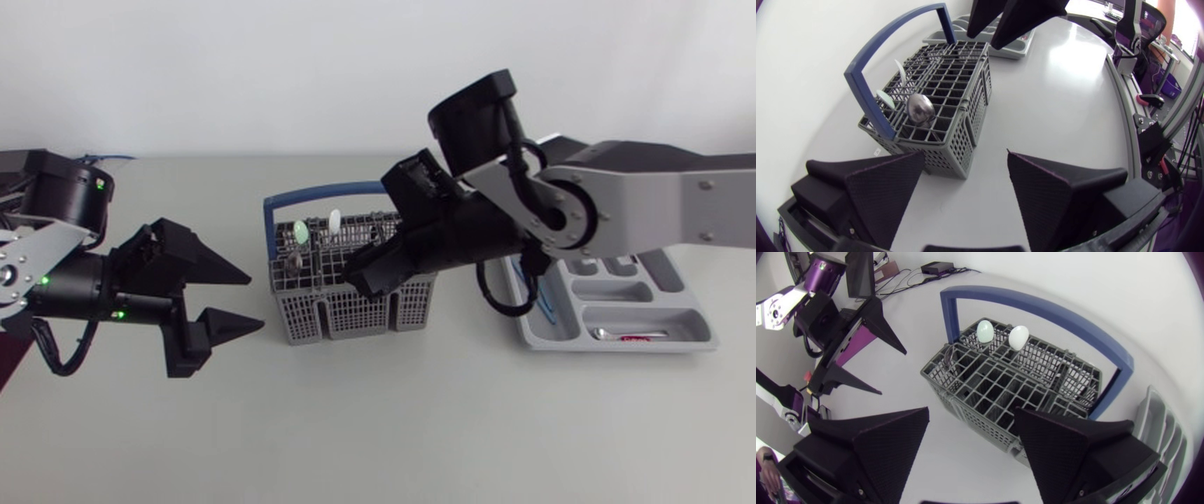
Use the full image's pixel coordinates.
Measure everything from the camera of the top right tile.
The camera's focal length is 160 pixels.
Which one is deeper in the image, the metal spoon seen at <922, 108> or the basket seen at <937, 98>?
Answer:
I'd go with the basket.
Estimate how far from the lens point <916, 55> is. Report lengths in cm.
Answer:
Somewhere near 29 cm.
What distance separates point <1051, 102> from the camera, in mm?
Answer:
Estimated at 310 mm.
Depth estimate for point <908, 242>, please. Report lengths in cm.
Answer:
The depth is 17 cm.
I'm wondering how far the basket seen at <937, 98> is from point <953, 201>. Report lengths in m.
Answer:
~0.16 m
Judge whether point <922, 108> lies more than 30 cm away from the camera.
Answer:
Nope
